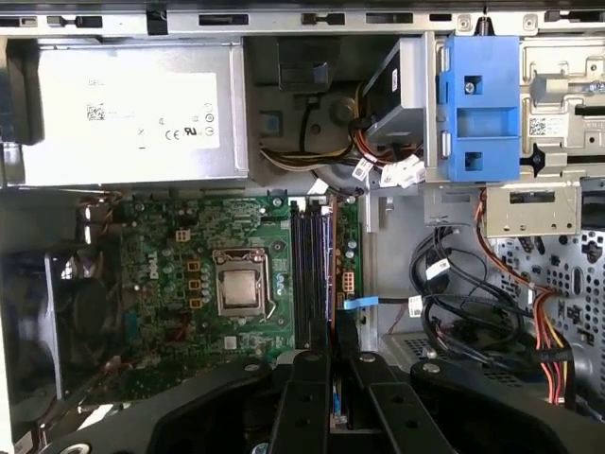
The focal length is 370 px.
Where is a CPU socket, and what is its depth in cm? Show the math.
Pixel: (242, 273)
Endpoints: (239, 249), (244, 316)
Span in the image = sqrt((244 - 239)^2 + (316 - 249)^2) = 67 px
True span: about 6.6 cm
Distance from the camera = focal length * true span / span in the image = 370 * 6.6 / 67 = 36.4 cm
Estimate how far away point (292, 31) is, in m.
0.21
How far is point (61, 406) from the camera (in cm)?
27.0
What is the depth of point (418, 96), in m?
0.22
